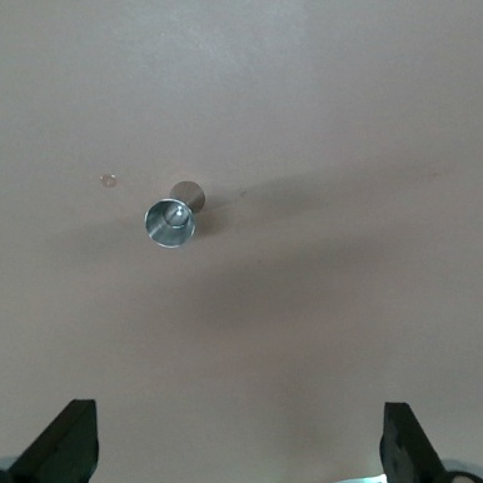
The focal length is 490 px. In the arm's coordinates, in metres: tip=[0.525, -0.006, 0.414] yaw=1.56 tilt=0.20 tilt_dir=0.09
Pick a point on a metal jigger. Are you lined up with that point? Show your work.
Metal jigger: pixel (170, 222)
Going straight down, the gripper lands at: (257, 177)
Offset right in the picture ≈ -0.084 m
Offset up in the picture ≈ -0.023 m
Picture right, in the arm's axes = (cos(yaw), sin(yaw)) = (cos(1.56), sin(1.56)) = (0.011, 1.000)
Picture up, in the arm's axes = (-sin(yaw), cos(yaw)) = (-1.000, 0.011)
Move = offset right × picture right + offset up × picture up = -0.084 × (0.011, 1.000) + (-0.023) × (-1.000, 0.011) = (0.022, -0.084) m
Goal = tip + move = (0.525, -0.006) + (0.022, -0.084) = (0.547, -0.090) m
Distance to move = √(0.022² + (-0.084)²) = 0.087 m
Lined up (within 0.02 m)? 0.087 ≥ 0.02, so no
